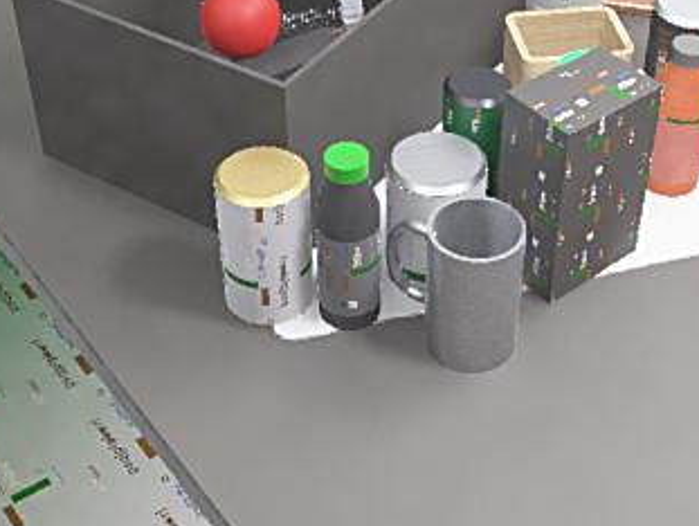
<question>How far does the bottle located at (682, 118) lie from the point of view of this shot?</question>
<answer>101.8 centimetres</answer>
<question>Camera-to-point (592, 158) range?</question>
<answer>90.9 centimetres</answer>
<question>What's the length of the vector from the bolt located at (331, 16) to the bottle located at (682, 118)?</question>
<answer>34.5 centimetres</answer>
<question>Between point (268, 41) and point (419, 95), what's the distance?</question>
<answer>13.7 centimetres</answer>
<question>I want to know how far point (147, 201) is from the camera.</question>
<answer>108.7 centimetres</answer>
<question>I'd like the distance from the camera to the bolt located at (331, 16).</question>
<answer>118.3 centimetres</answer>
